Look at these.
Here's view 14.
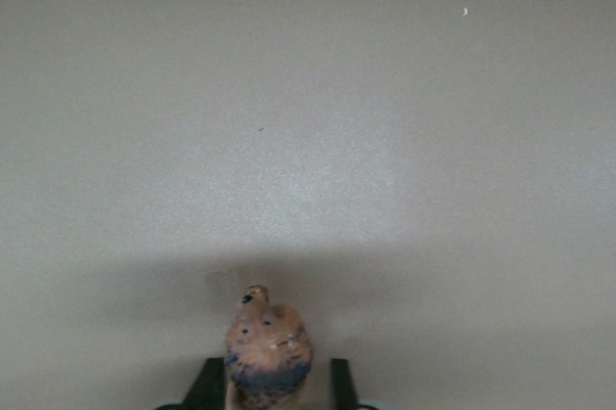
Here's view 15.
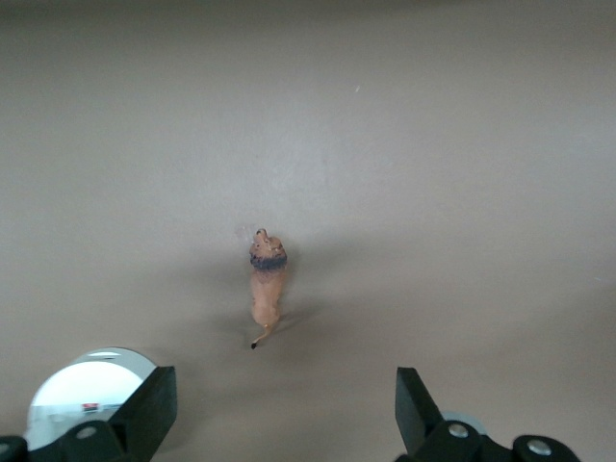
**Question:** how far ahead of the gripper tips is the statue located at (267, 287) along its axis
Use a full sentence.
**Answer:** The approach depth from the fingertips to the statue located at (267, 287) is about 17 cm.

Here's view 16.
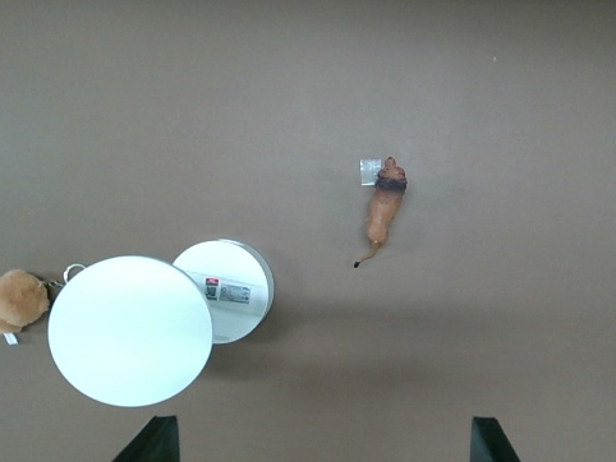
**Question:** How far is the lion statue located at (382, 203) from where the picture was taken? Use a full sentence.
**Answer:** The lion statue located at (382, 203) lies at roughly 53 cm from the camera.

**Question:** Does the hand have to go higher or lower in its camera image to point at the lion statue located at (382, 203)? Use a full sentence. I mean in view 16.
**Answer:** For pointing at the lion statue located at (382, 203), the required shift in the wrist image is up.

